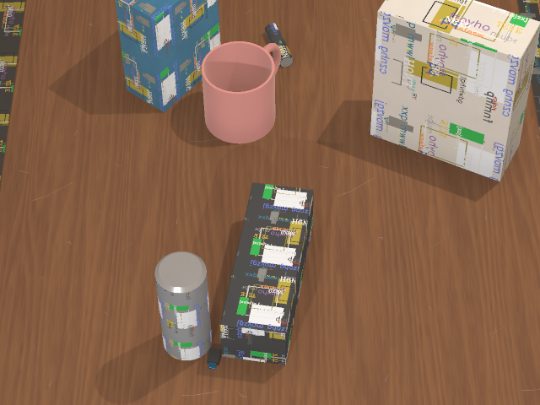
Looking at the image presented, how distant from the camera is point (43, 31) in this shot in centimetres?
191.5

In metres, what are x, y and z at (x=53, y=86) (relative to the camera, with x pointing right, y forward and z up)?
(-0.273, 1.852, 0.146)

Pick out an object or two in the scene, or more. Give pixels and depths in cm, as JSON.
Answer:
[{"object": "box", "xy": [453, 80], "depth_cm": 165.6}, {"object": "mug", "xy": [240, 75], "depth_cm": 181.6}]

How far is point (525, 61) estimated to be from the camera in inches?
63.50

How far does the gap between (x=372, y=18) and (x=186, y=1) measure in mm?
300

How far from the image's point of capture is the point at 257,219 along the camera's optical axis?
163.3 cm

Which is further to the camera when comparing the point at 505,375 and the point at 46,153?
the point at 46,153

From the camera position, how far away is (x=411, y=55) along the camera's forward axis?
5.442 feet

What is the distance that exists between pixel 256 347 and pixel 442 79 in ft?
1.23

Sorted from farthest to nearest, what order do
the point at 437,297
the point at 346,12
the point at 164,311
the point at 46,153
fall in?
the point at 346,12, the point at 46,153, the point at 437,297, the point at 164,311

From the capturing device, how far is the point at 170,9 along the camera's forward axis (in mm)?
1715

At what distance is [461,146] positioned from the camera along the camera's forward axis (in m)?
1.73

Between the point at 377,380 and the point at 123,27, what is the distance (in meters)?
0.53

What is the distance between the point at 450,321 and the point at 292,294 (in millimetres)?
186

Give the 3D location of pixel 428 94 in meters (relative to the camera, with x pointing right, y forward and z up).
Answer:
(0.182, 1.692, 0.125)

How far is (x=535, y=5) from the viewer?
3.06m

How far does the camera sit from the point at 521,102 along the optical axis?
168.8 cm

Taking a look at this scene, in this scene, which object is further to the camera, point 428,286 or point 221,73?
point 221,73
